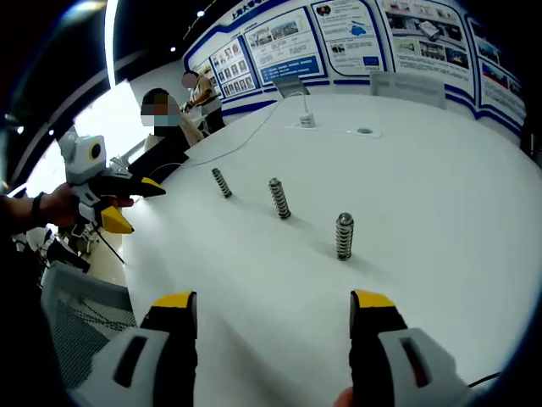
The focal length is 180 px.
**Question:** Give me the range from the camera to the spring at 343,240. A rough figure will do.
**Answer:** 15 centimeters

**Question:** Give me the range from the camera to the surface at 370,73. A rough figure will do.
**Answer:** 63 centimeters

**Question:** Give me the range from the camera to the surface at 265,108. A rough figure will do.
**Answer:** 89 centimeters

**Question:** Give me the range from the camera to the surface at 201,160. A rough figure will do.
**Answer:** 53 centimeters

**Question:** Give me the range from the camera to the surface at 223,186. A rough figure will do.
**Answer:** 30 centimeters

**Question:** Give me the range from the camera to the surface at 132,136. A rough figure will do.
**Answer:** 282 centimeters

